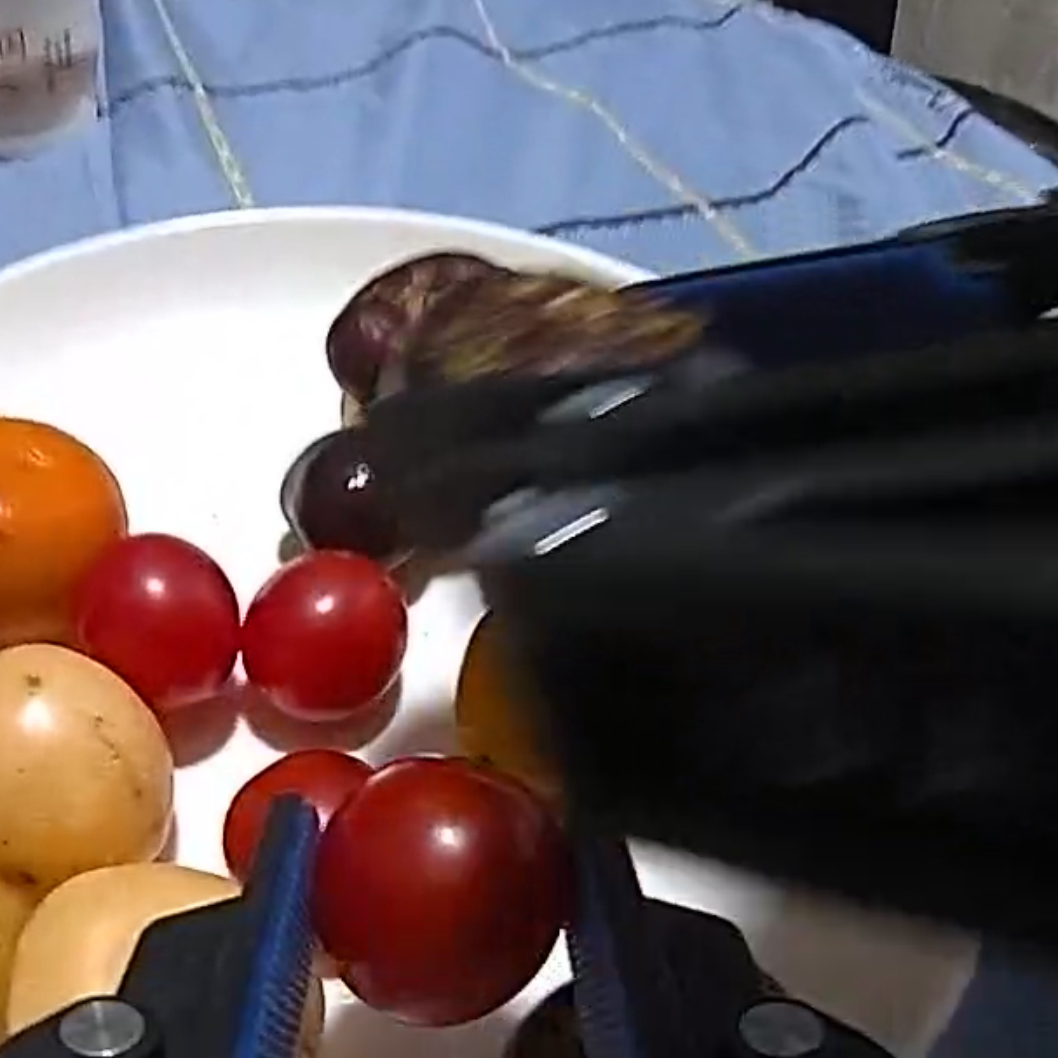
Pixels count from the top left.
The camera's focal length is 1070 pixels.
How much jaw opening does the red tomato near (447, 882) require? Give it in centimetres. Number only.
Answer:
2.6
Estimate the distance from the camera to the red tomato near (447, 882). Give it in centimetres. Number only.
Answer:
10.1
The orange near (11, 506) is how far from the camera? Give it in centimetres. Number only.
Answer:
18.0
If you measured straight from the red tomato near (447, 882) to the orange near (11, 506) with a ruler, what would you get? Give it in centimetres. Number only.
Answer:
11.7
Let me know the depth of the white plate near (175, 347). Give it in centimetres. Number only.
Answer:
25.9
